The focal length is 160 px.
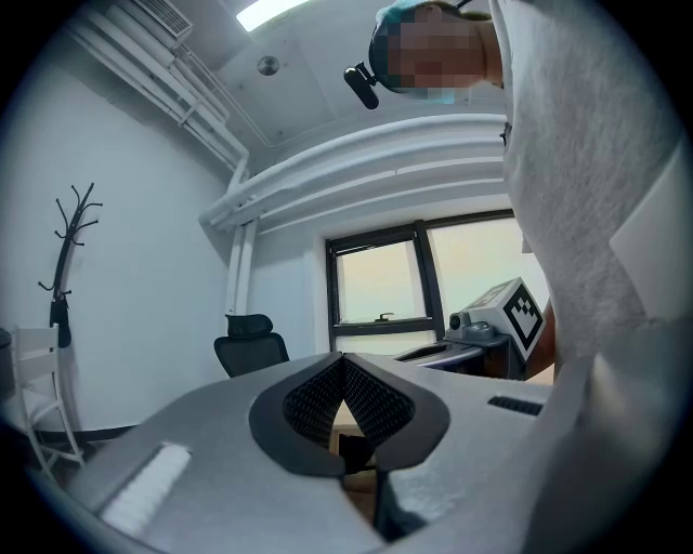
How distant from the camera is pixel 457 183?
3.543ft

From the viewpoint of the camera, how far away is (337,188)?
1292 millimetres

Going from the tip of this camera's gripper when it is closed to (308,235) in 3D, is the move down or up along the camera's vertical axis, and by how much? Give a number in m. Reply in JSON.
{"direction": "up", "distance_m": 0.401}

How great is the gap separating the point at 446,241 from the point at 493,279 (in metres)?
0.532

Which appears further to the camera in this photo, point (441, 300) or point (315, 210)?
point (315, 210)

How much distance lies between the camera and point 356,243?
5.122 feet

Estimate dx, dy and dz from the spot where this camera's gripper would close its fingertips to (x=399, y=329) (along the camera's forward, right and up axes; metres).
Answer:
(1.165, 0.445, -0.410)

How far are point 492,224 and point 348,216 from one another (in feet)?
4.495

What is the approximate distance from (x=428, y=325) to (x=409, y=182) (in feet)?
3.874

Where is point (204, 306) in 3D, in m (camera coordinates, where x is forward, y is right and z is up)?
(1.323, -1.388, -0.331)

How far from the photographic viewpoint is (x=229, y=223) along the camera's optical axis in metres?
1.471

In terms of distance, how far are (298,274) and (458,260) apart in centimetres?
140.8

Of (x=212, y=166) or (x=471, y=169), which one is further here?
(x=212, y=166)

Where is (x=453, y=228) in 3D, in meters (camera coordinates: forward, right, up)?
(1.337, 1.016, 0.417)

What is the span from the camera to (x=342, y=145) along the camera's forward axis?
0.856 meters

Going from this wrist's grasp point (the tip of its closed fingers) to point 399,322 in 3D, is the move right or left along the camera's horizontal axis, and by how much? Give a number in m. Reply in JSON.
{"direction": "right", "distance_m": 0.448}

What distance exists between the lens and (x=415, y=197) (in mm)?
1182

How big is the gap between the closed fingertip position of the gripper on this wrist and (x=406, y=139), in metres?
1.206

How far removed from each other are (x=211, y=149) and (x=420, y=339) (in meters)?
2.764

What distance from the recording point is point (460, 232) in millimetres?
1305

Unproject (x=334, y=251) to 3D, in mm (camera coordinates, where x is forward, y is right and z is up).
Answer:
(1624, -100, 220)

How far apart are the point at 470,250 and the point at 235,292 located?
213.9 centimetres

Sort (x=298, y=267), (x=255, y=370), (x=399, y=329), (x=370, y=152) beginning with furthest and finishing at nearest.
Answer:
(x=298, y=267)
(x=399, y=329)
(x=370, y=152)
(x=255, y=370)

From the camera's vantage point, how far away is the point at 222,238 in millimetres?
1618

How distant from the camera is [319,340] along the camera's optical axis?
4.070ft

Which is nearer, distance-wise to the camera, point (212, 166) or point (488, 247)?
point (488, 247)

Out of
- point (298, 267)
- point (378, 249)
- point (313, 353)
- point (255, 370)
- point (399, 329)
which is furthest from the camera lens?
point (378, 249)
